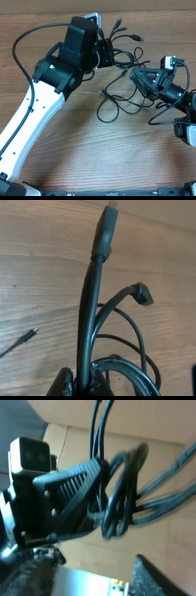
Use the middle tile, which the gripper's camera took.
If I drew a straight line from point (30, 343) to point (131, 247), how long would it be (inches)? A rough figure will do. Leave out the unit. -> 14
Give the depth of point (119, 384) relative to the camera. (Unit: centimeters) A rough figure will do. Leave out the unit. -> 44
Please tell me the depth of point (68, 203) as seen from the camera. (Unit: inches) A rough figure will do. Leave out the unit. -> 20
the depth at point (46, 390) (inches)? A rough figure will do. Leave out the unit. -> 14
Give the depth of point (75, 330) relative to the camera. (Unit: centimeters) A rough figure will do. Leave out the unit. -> 42
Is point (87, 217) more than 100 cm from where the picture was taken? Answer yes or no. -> no
